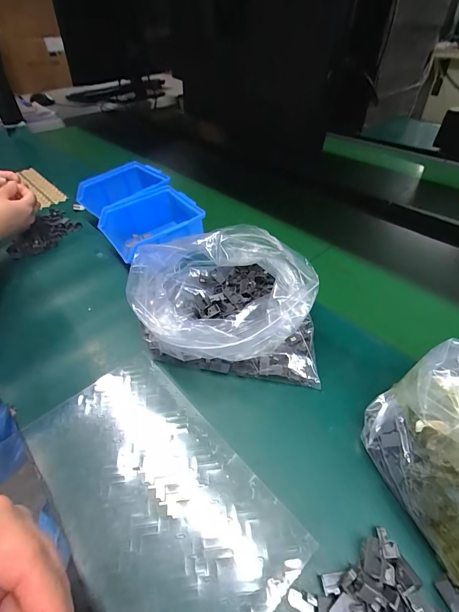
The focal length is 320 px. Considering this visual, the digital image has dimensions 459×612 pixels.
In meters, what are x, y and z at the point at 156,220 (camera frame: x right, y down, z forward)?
(-0.123, -0.143, 0.531)

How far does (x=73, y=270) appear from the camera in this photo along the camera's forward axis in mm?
483

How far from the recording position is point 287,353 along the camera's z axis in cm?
33.1

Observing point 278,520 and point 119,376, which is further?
point 119,376

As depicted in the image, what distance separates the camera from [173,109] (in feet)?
4.378

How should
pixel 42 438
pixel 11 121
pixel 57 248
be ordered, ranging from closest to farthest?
pixel 42 438, pixel 57 248, pixel 11 121

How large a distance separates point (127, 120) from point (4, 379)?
45.20 inches

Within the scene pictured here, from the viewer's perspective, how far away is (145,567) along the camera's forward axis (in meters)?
0.230

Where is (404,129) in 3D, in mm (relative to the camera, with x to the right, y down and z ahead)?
(641, -646, 1160)

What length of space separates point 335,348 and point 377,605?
217 mm

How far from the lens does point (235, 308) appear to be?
0.353 m

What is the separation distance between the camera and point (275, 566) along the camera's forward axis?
0.226m

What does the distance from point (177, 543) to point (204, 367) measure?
154 millimetres

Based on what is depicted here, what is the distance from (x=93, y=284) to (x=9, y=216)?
0.161 metres

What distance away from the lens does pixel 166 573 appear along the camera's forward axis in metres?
0.228

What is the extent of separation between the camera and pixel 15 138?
0.947 metres

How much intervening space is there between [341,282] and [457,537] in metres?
0.348

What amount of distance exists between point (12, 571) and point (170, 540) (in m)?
0.126

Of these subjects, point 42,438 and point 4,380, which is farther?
point 4,380

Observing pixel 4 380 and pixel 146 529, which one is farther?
pixel 4 380

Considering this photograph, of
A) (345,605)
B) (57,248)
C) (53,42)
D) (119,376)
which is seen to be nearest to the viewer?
(345,605)

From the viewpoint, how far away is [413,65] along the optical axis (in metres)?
0.895

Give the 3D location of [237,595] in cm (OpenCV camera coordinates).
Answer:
(0.5, 19.9, 21.7)
